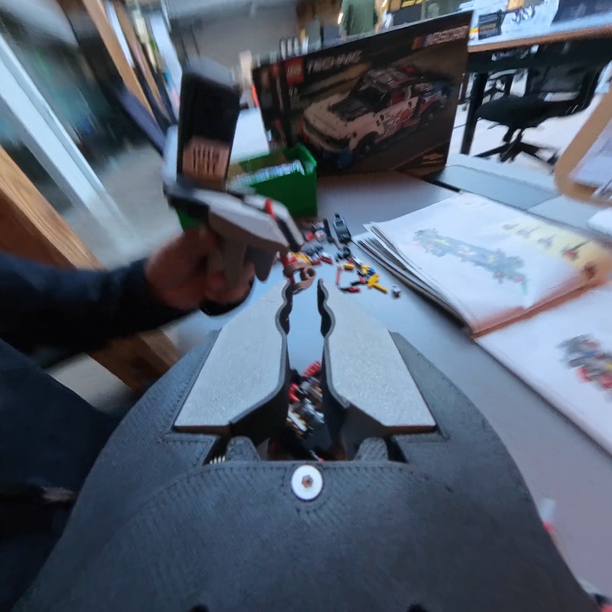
**Question:** Looking at this photo, what's the depth of the point at [572, 71]? Report lengths in meters. Just the number.
**Answer:** 1.57

**Question:** What's the length of the vector from the point at [470, 70] to the point at [512, 244]? Report lengths in meters. Just the number.
**Answer:** 2.20

**Question:** Quick one: depth of the point at [577, 537]? Report lengths in meters. Just the number.
**Answer:** 0.16

**Question:** Where along the depth axis is the point at [470, 70], counting from the camera? Report lengths in meters. Just the number.
**Answer:** 1.73

